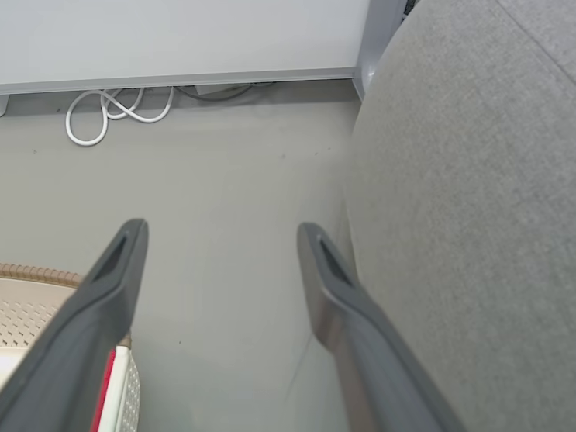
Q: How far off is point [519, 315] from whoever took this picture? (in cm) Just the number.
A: 15.8
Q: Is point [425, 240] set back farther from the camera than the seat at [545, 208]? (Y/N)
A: Y
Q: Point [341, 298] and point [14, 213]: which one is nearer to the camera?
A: point [341, 298]
